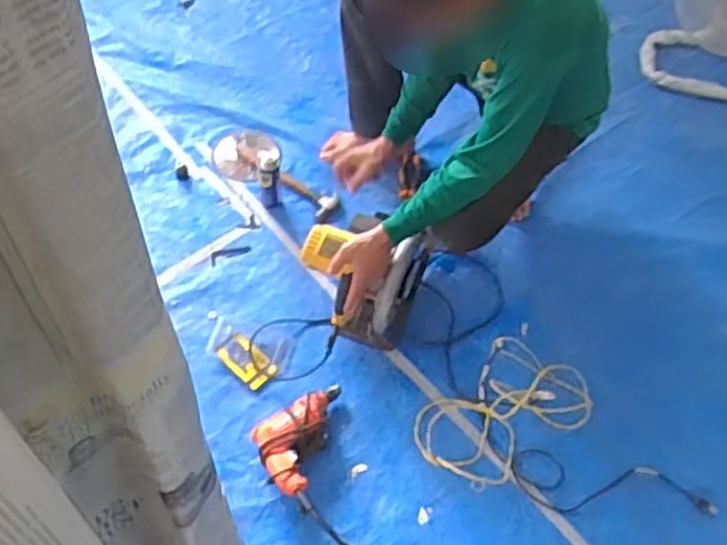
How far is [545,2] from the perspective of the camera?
4.059ft

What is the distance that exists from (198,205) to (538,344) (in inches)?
32.39

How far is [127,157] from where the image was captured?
1841mm

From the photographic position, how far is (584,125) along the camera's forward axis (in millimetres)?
1607

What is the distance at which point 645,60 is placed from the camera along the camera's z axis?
6.952ft

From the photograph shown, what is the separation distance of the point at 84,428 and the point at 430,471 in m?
1.147

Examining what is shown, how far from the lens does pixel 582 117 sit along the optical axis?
1.557m

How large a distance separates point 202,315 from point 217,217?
0.256m

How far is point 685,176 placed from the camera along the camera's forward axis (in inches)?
75.62

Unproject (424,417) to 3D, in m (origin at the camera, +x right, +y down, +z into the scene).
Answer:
(0.120, 0.285, 1.519)

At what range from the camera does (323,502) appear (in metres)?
1.432

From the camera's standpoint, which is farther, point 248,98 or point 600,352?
point 248,98

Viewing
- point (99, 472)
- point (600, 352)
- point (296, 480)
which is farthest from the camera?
point (600, 352)

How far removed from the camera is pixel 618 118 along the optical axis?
2040 mm

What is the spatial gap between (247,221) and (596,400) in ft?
2.819

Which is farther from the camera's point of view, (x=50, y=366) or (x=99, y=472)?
(x=99, y=472)

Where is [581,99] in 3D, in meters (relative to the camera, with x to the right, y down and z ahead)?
(0.422, -0.335, 1.496)

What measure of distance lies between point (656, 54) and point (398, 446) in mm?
1325

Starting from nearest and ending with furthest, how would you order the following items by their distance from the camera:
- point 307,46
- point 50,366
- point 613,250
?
point 50,366
point 613,250
point 307,46

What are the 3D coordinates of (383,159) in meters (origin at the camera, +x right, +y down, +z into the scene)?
(0.045, -0.249, 1.693)

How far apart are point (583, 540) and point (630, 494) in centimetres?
13.5

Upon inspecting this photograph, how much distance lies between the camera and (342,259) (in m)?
1.467

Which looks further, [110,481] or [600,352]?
[600,352]
